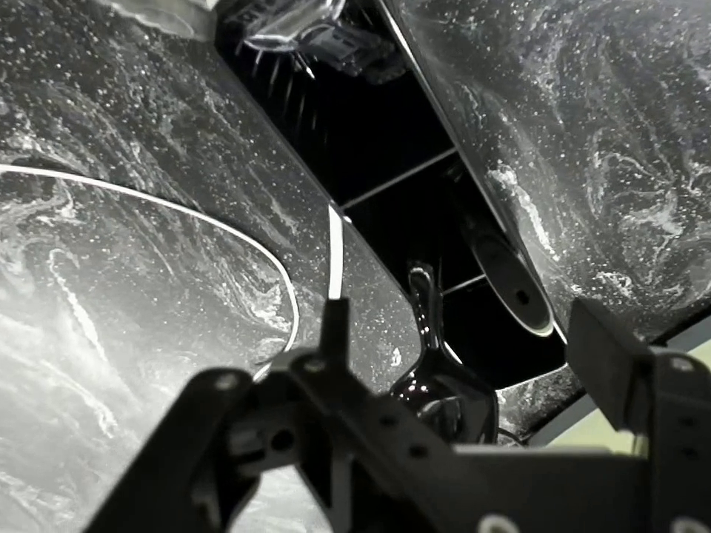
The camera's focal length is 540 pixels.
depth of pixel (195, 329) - 47.0 centimeters
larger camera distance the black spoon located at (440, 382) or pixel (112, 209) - Pixel (112, 209)
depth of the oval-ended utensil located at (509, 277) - 26.1 centimeters
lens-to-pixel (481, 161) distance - 35.5 centimeters
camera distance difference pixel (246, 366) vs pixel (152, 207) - 11.7 centimeters
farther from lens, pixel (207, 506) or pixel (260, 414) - Pixel (260, 414)
